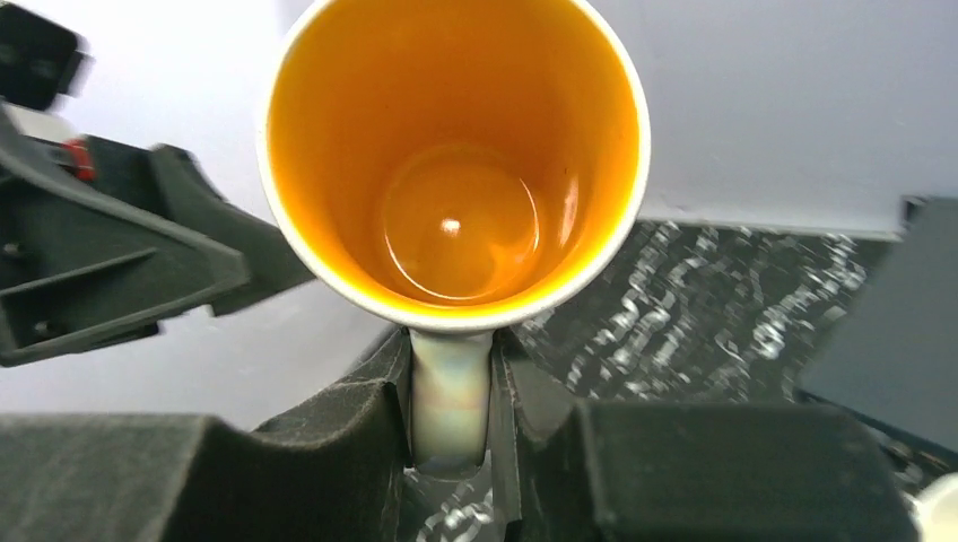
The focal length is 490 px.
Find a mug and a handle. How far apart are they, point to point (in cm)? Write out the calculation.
Mug: at (453, 146), depth ~ 15.9 cm
Handle: at (450, 356), depth ~ 12.1 cm
Offset across the image ~ 6.2 cm
Depth offset = 15.9 - 12.1 = 3.8 cm
Total distance = sqrt(offset across the image**2 + depth offset**2) = sqrt(6.2**2 + 3.8**2) = 7.3 cm
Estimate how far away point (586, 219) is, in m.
0.128
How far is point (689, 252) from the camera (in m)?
0.679
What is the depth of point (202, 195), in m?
0.267
